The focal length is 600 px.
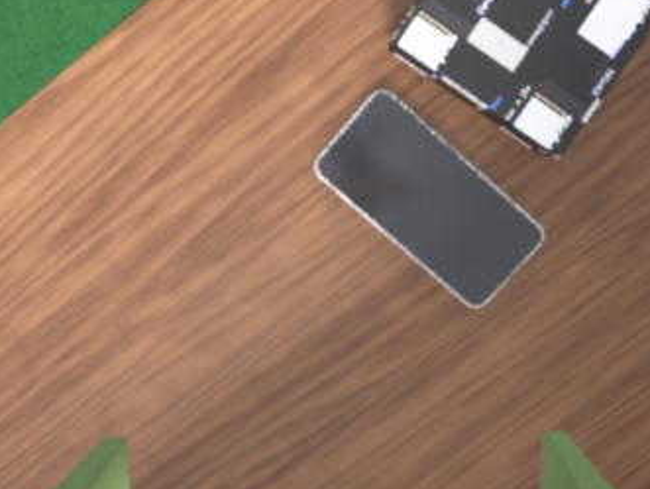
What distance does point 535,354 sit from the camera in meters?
0.434

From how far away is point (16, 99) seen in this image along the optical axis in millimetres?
1094

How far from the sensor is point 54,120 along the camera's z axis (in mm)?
427

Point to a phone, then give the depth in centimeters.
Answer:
[429,199], 41.0 centimeters

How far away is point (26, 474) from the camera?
18.84 inches

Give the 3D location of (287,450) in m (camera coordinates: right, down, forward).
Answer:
(-0.027, 0.153, 0.461)

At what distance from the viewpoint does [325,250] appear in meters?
0.431

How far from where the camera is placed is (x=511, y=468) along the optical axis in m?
0.452

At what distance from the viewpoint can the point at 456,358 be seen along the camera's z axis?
0.439 meters

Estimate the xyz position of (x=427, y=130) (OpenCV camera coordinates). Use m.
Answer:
(0.070, -0.078, 0.402)

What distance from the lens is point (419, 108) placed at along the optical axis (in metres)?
0.407
